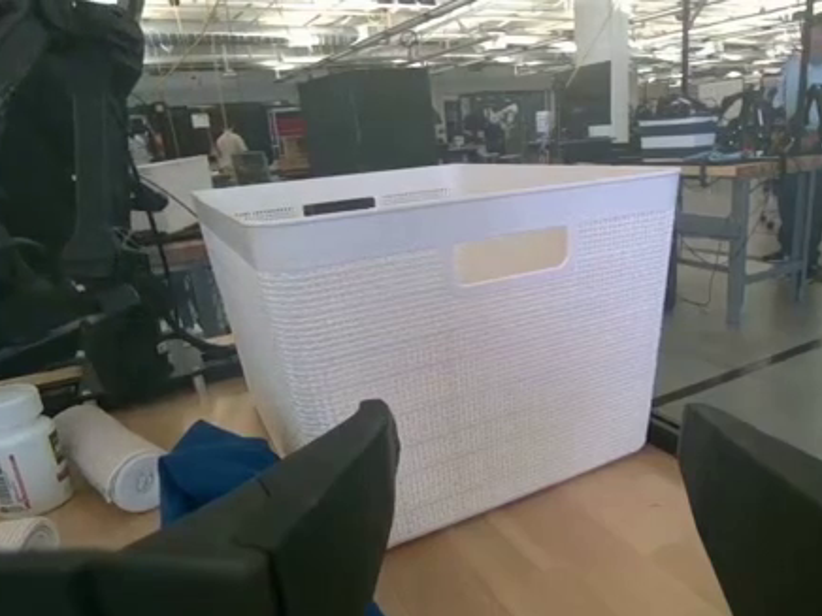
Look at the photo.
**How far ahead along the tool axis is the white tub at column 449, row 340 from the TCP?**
23.5 cm

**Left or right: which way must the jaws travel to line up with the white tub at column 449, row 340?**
left

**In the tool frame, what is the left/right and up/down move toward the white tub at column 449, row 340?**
left by 3.1 cm and down by 7.2 cm

